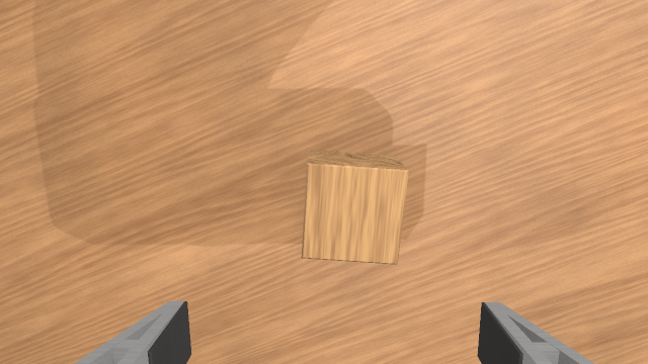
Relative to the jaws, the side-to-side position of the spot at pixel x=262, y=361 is 4 centimetres to the left.
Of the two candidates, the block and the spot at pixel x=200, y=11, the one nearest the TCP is the block.
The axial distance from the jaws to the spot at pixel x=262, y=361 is 7 centimetres.
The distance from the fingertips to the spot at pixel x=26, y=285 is 17 centimetres.
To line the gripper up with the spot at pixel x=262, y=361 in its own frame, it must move 6 centimetres down.
